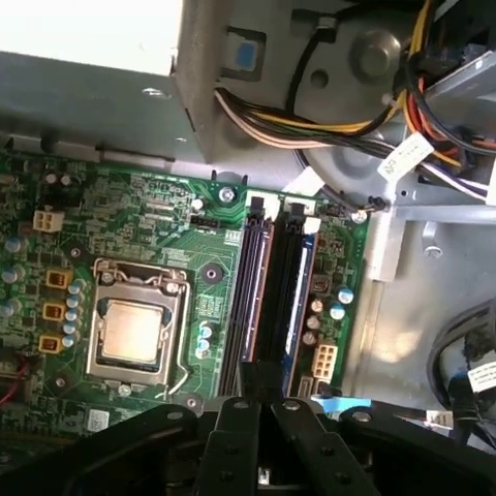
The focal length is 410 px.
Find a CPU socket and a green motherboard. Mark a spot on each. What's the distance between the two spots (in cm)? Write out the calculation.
CPU socket: pixel (140, 305), depth ≈ 22.0 cm
Green motherboard: pixel (85, 276), depth ≈ 22.3 cm
Offset across the image ≈ 3.4 cm
Depth offset = 22.3 - 22.0 = 0.3 cm
Straight-line distance = √(offset across the image² + depth offset²) = √(3.4² + 0.3²) = 3.4 cm
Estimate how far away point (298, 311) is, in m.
0.201
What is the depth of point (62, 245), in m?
0.222
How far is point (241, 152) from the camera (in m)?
0.226
